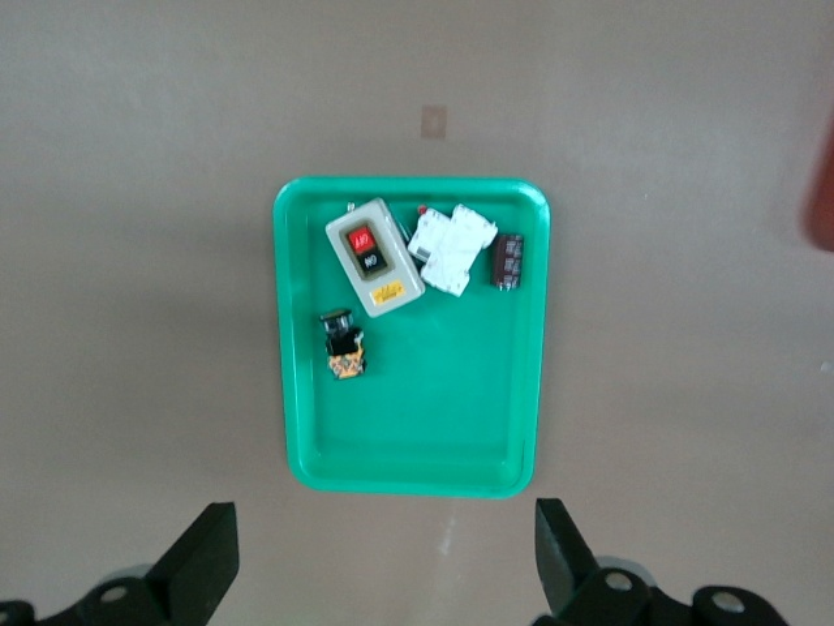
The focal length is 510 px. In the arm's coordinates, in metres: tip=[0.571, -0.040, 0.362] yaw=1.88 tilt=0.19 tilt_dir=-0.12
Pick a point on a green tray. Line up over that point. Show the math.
Green tray: pixel (438, 420)
Spot straight below the gripper: (439, 286)
Gap right in the image: about -0.001 m
Gap up in the image: about -0.148 m
Image right, in the arm's axes = (cos(yaw), sin(yaw)) = (cos(1.88), sin(1.88)) = (-0.304, 0.953)
Image up, in the arm's axes = (-sin(yaw), cos(yaw)) = (-0.953, -0.304)
Move = gap right * image right + gap up * image up = -0.001 * (-0.304, 0.953) + (-0.148) * (-0.953, -0.304) = (0.141, 0.044) m
New position = tip + move = (0.571, -0.040) + (0.141, 0.044) = (0.712, 0.004) m
Distance to move = sqrt(0.141^2 + 0.044^2) = 0.148 m
Lined up before the move (within 0.02 m)? 0.148 >= 0.02, so no
